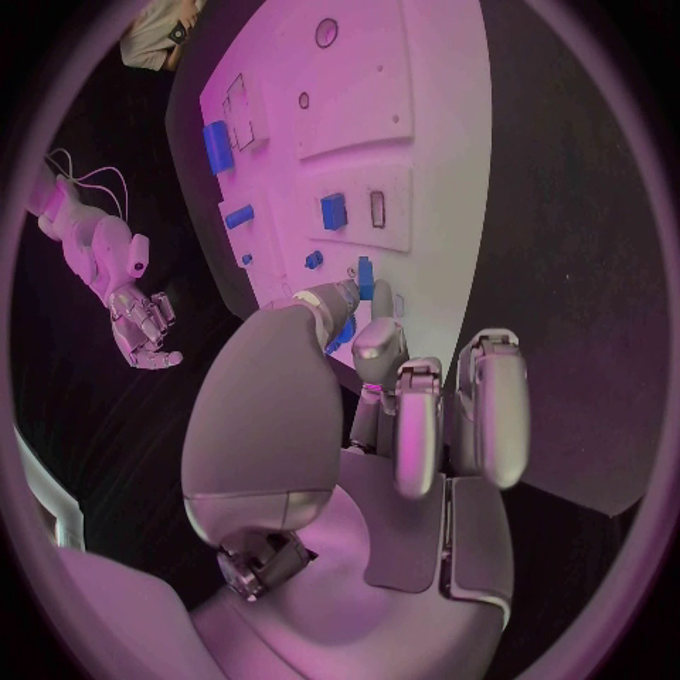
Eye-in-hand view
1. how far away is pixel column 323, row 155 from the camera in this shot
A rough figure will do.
about 14 cm
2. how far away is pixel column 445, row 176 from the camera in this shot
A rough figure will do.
about 10 cm
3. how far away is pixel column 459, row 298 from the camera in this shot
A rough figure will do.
about 14 cm
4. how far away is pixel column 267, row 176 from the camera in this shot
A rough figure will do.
about 19 cm
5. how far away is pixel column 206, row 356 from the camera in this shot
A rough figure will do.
about 95 cm
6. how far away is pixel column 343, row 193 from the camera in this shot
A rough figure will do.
about 15 cm
